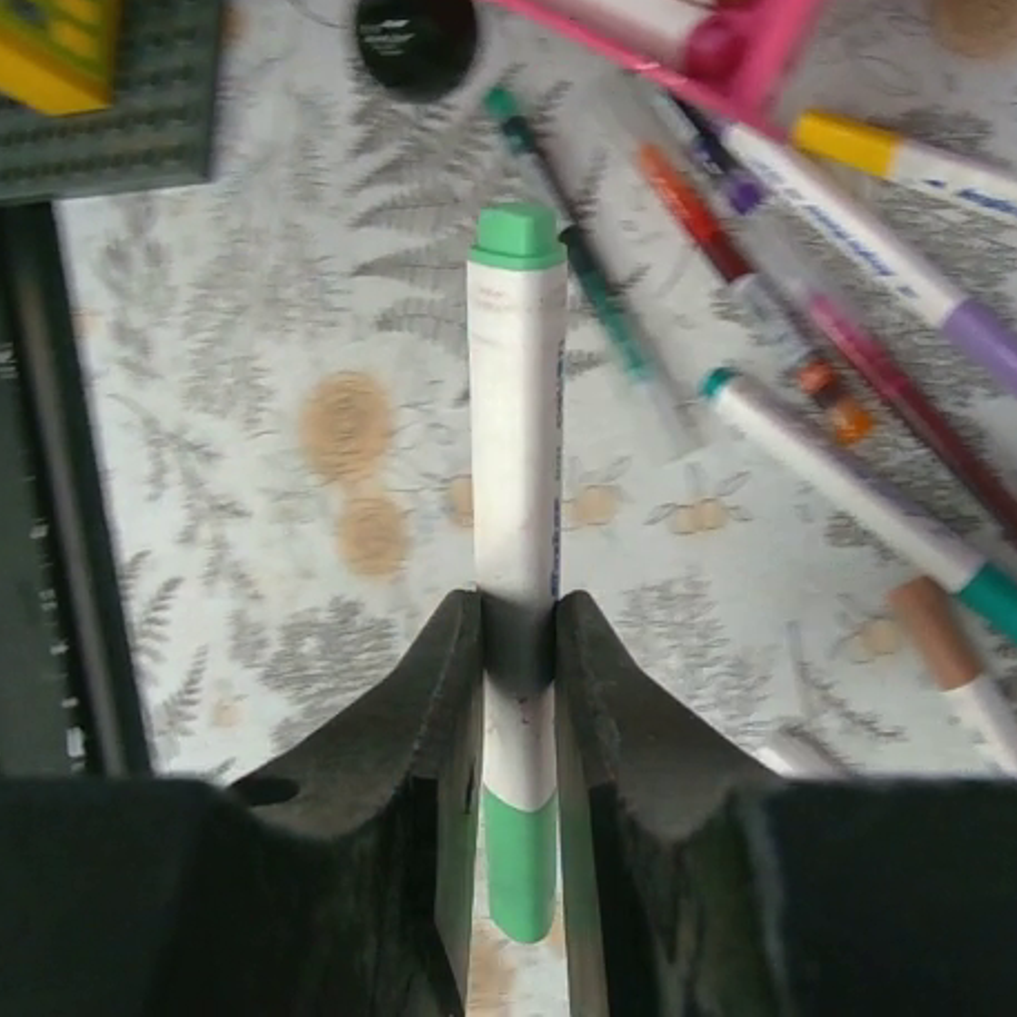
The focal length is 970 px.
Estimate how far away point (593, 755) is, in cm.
8.4
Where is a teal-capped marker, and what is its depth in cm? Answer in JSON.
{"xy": [519, 259], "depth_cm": 11.9}
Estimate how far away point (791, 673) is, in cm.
28.2
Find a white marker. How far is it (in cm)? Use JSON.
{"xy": [782, 170], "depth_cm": 28.4}
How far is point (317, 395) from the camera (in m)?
0.352
